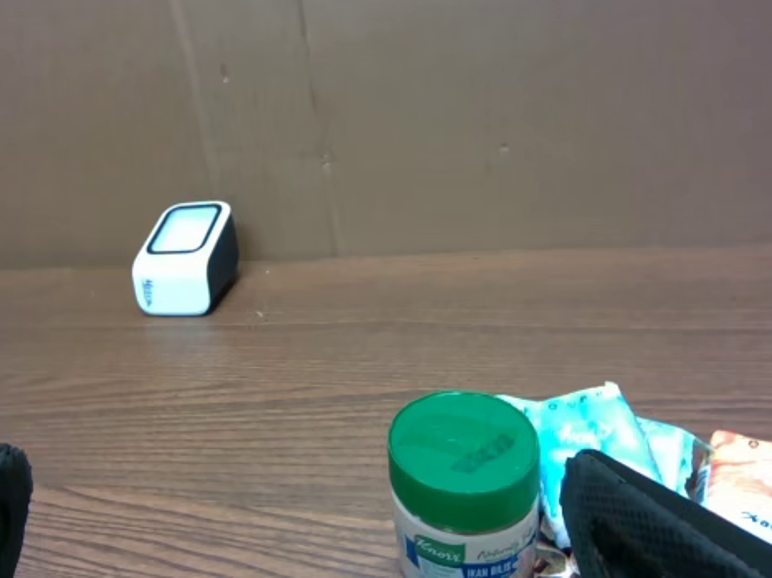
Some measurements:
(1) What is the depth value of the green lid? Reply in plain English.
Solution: The range from the camera to the green lid is 23.3 centimeters.
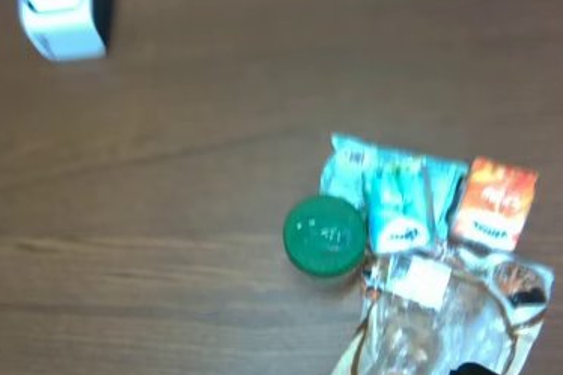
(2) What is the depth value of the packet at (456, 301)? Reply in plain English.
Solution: The range from the camera to the packet at (456, 301) is 40.5 centimeters.
